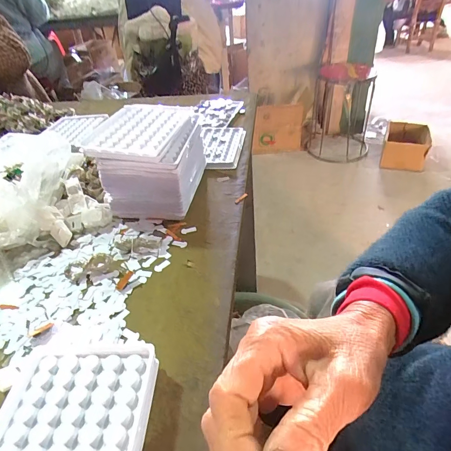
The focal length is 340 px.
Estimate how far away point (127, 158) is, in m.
0.380
